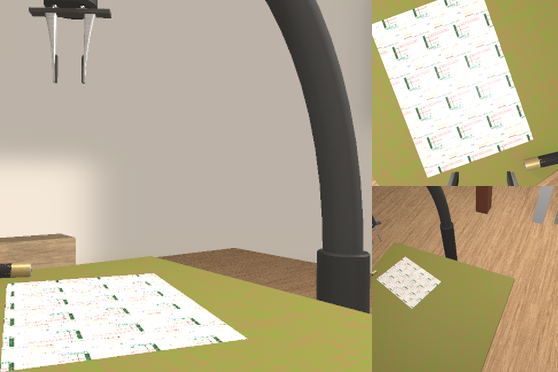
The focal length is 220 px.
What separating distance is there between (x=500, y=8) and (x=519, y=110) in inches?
7.44

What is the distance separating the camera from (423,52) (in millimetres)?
411

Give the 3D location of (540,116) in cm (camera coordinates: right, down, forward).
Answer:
(14.0, 4.3, 40.1)

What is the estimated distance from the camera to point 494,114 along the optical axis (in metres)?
0.407

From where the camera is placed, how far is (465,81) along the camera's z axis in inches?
16.06

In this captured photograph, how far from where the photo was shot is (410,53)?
1.354 feet

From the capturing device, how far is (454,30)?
404mm

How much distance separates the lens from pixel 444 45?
1.336ft

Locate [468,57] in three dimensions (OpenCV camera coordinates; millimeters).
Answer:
(6, -65, 405)

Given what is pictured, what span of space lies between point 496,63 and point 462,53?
0.063 m

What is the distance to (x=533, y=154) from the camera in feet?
1.333

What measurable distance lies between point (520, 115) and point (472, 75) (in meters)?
0.115

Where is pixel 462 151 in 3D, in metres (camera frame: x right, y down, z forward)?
(-0.005, 0.108, 0.416)

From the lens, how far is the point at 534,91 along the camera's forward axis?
1.311ft

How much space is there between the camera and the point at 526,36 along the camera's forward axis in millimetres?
395
